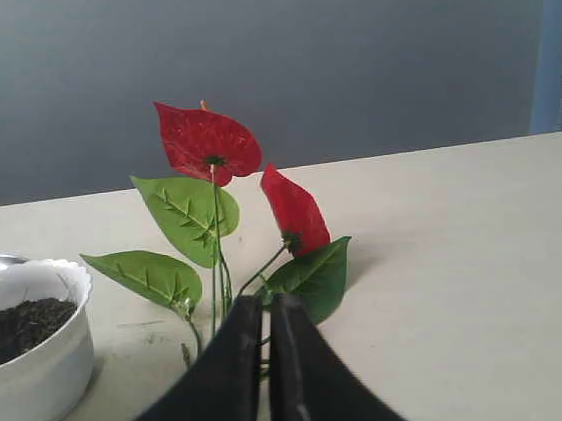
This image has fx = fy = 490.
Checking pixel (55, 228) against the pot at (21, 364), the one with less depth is the pot at (21, 364).
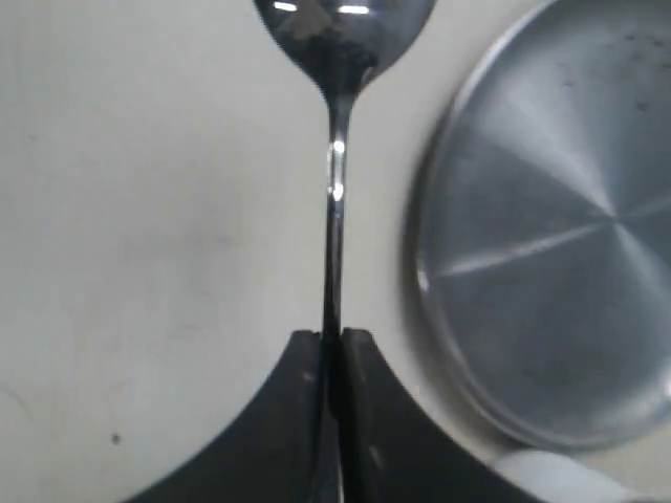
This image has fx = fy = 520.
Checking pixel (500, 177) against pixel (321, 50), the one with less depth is pixel (321, 50).
